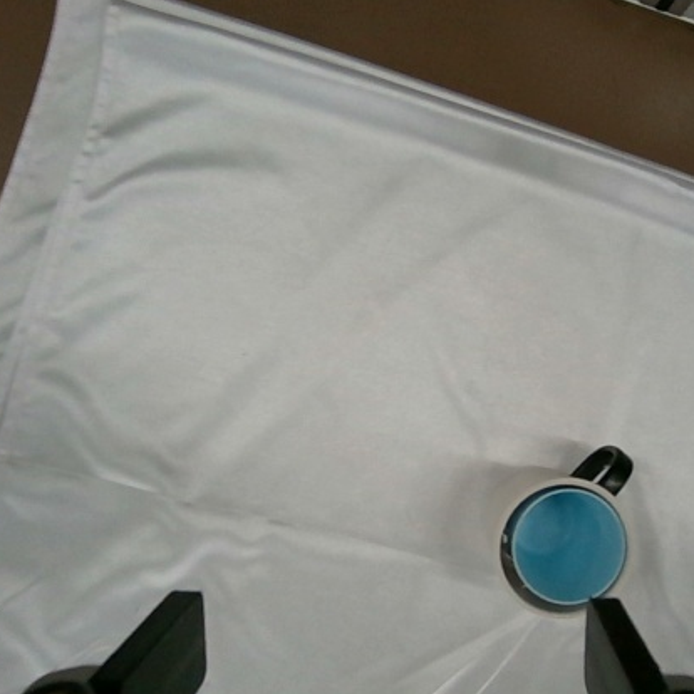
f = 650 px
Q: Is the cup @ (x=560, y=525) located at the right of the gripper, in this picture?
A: Yes.
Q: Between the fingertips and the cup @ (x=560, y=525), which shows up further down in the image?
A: The fingertips.
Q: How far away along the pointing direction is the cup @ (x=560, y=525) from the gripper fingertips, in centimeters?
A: 27.8 centimeters.
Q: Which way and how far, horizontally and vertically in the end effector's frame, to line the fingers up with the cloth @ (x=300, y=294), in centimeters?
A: Left by 9.5 centimeters, then up by 9.9 centimeters.
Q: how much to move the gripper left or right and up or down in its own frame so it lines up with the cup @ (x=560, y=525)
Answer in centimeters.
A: Right by 9.4 centimeters, then down by 6.2 centimeters.
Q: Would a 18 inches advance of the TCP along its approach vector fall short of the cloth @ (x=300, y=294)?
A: No.
